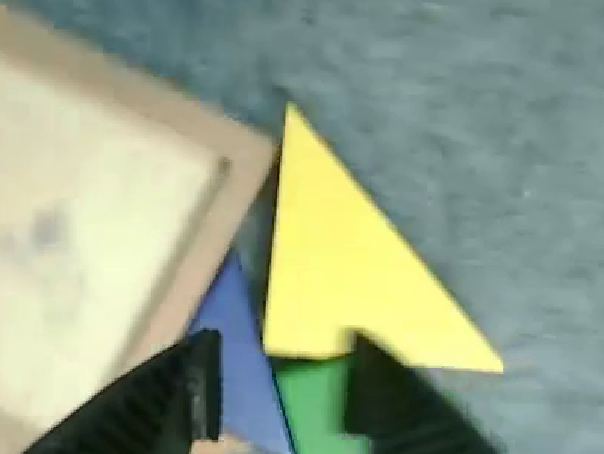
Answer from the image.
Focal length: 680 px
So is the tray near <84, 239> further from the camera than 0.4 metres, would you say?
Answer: no
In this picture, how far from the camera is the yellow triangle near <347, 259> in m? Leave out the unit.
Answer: 0.186
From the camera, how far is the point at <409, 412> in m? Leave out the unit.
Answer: 0.103
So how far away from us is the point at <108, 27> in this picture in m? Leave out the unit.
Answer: 0.188
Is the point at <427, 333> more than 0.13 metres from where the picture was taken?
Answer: yes
